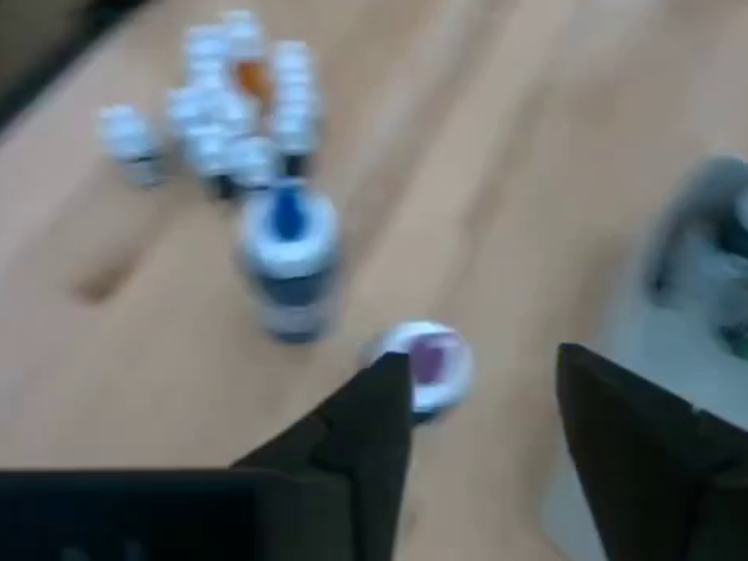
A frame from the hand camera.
(1) Seen from the camera, which direction should I sweep my arm to get from the white cap @ x=129, y=137 over to the blue bottle @ x=290, y=217: right or left?
Solution: right
(2) To switch this shot from landscape to portrait, suppose you rotate it a quarter turn to the right, clockwise. Would the white cap @ x=129, y=137 then sit above or below the blue bottle @ x=290, y=217?
Solution: above
